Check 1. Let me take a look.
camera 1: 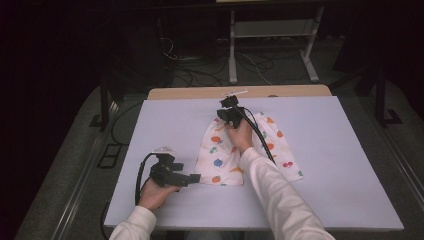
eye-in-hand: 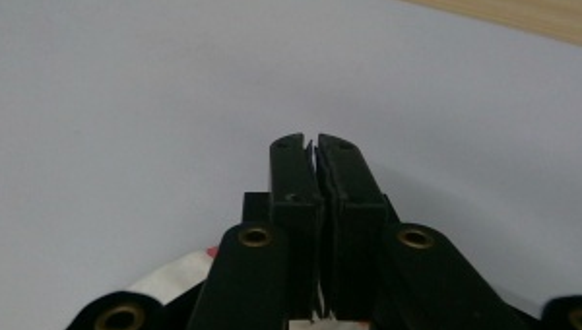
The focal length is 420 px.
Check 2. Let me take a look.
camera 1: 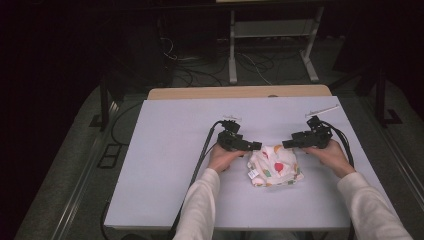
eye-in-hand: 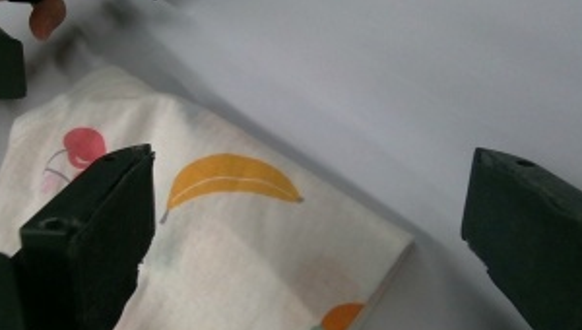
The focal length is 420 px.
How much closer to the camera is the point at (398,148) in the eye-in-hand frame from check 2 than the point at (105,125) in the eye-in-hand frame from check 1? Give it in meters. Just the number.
0.039

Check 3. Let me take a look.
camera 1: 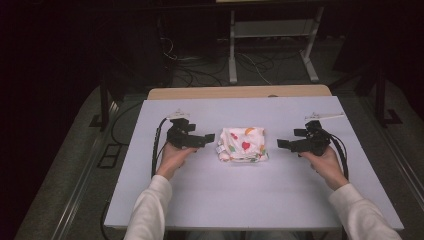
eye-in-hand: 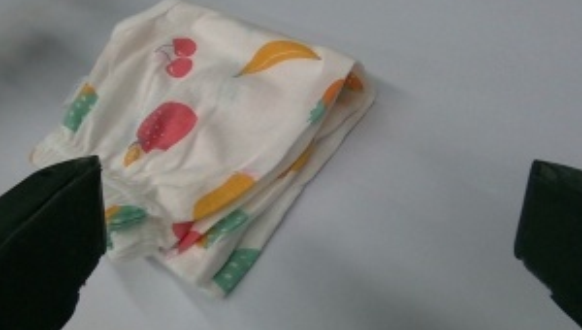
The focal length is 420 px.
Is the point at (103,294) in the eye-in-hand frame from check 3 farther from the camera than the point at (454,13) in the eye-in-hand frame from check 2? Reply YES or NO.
YES

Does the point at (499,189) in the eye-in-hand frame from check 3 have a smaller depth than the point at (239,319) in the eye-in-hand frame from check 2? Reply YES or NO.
NO

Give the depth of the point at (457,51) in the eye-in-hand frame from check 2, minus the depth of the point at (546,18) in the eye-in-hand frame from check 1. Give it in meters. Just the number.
-0.066

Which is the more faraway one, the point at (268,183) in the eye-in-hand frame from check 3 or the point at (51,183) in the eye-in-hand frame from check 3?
point at (268,183) in the eye-in-hand frame from check 3

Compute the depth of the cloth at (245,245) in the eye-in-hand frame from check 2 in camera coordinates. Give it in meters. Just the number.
0.126

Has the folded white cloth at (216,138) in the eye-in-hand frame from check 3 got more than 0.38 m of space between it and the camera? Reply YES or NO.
NO

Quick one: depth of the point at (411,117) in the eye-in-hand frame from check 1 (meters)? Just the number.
0.165

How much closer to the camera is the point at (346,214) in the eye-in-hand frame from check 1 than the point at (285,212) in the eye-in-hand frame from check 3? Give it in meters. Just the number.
0.111

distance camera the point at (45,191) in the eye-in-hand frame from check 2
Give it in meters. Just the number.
0.144

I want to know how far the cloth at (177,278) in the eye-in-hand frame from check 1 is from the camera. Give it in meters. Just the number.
0.116

